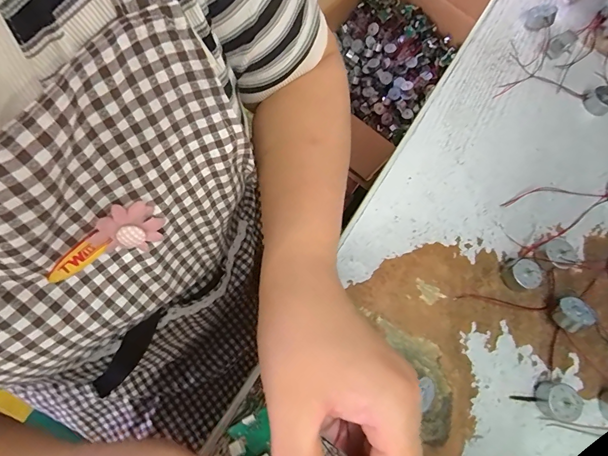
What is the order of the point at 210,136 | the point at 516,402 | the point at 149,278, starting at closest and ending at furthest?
the point at 210,136, the point at 149,278, the point at 516,402

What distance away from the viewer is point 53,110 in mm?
133

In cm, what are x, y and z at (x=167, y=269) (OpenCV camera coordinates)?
(-9.1, 2.8, 23.0)

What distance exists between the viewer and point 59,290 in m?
0.189

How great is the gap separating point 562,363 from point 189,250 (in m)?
0.282

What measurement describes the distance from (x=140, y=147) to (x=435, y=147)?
0.806 ft

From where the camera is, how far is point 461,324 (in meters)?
0.268

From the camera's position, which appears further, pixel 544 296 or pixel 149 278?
pixel 544 296

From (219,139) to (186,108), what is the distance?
0.026 metres

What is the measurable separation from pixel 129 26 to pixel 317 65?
0.164 m

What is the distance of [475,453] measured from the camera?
0.788 feet

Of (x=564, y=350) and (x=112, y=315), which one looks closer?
(x=112, y=315)

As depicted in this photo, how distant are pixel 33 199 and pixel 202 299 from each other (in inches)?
8.47

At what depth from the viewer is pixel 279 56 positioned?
0.250 m

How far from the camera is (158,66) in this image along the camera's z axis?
0.161 m

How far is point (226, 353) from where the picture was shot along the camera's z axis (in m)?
0.434

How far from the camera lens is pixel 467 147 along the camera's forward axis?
319 millimetres

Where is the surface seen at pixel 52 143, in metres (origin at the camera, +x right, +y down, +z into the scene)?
(-0.101, -0.034, 0.137)

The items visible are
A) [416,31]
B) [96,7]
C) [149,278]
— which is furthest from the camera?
[416,31]

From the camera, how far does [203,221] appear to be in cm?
22.8

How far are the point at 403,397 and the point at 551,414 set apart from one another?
175 millimetres

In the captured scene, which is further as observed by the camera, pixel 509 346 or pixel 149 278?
pixel 509 346

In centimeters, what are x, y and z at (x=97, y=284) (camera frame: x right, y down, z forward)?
(-12.3, 3.3, 20.3)
